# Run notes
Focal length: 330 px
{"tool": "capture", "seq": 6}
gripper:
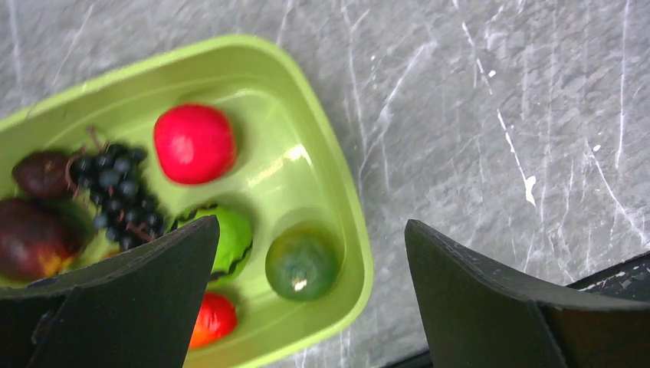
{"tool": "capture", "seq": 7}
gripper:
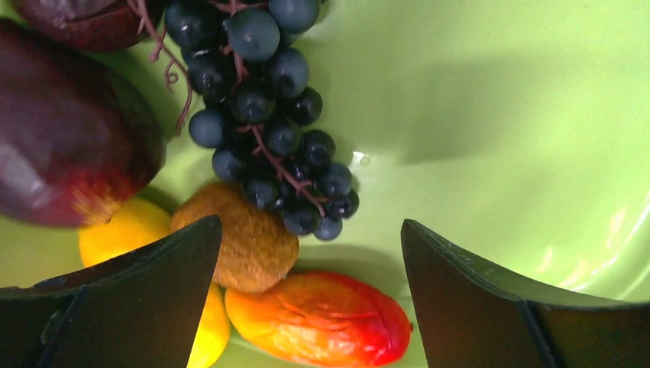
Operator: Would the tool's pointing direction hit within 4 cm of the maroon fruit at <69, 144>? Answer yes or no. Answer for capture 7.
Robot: No
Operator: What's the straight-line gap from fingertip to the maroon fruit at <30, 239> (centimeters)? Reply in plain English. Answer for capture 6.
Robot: 30.3 cm away.
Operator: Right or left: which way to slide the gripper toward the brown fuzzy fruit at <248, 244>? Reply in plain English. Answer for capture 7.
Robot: Left for the brown fuzzy fruit at <248, 244>.
